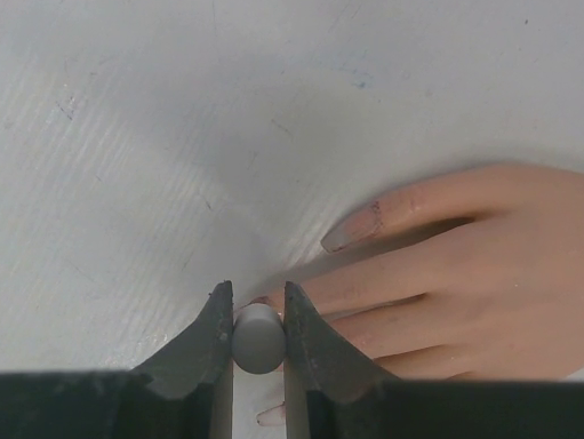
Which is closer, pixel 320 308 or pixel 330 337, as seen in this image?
pixel 330 337

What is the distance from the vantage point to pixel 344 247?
0.182 metres

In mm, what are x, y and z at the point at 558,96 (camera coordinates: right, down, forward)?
(110, -51, 193)

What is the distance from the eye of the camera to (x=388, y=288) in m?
0.164

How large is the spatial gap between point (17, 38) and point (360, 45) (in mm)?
135

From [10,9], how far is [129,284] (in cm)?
11.6

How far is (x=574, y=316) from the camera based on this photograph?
0.159m

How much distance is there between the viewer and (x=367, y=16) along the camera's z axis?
183 millimetres

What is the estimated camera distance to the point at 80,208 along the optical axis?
176 mm

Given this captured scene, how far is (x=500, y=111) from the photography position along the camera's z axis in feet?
0.627

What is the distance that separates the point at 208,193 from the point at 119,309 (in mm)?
61

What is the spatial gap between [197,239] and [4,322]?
0.289ft

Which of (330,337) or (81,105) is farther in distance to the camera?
(81,105)

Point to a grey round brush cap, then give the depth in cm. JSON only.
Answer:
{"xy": [260, 340], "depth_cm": 11.8}

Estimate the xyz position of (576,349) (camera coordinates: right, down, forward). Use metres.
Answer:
(0.102, 0.047, 0.163)

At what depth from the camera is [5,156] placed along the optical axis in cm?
17.2

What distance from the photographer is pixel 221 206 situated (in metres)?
0.182
